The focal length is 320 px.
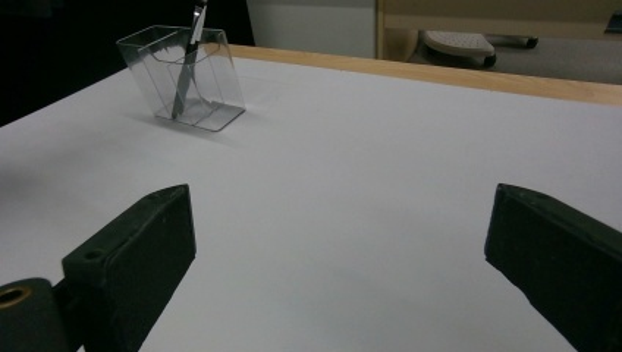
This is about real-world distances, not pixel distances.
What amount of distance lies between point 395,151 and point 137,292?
28.2 centimetres

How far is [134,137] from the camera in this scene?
39.9cm

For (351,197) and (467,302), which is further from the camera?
(351,197)

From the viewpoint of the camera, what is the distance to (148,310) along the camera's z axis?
7.1 centimetres

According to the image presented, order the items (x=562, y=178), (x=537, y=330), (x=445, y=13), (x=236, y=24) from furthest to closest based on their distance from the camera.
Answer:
(x=236, y=24), (x=445, y=13), (x=562, y=178), (x=537, y=330)

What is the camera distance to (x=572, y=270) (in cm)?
6.6

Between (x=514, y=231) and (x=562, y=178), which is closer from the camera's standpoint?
(x=514, y=231)

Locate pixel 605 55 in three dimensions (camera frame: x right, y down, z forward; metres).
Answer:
(1.486, -0.612, 1.593)

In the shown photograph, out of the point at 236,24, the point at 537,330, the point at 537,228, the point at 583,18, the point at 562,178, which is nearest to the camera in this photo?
the point at 537,228

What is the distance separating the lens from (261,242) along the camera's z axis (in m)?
0.251

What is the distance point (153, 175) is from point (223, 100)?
117 millimetres

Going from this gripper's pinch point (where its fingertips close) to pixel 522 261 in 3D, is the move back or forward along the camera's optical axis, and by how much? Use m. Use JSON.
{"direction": "back", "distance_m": 0.034}

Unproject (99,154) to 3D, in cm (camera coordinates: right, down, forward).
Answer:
(-25.1, -2.6, 37.7)

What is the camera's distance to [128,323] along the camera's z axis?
2.50 inches

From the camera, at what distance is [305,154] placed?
329 millimetres

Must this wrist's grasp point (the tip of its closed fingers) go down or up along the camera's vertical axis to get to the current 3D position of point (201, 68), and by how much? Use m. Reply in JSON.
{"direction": "up", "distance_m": 0.124}

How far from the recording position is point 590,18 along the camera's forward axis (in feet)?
3.447

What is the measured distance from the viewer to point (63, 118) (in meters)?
0.463

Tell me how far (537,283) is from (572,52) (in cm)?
217.4

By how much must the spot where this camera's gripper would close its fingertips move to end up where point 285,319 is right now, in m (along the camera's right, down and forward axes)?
(-0.025, 0.083, 0.091)

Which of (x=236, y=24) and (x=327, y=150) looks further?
(x=236, y=24)

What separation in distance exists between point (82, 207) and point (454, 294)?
33.6 cm

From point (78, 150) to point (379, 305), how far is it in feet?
1.302

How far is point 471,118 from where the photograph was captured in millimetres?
341

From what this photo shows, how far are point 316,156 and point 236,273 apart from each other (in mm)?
144

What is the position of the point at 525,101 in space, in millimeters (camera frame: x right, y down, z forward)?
(240, -83, 350)

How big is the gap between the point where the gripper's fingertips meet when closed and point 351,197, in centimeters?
16.7
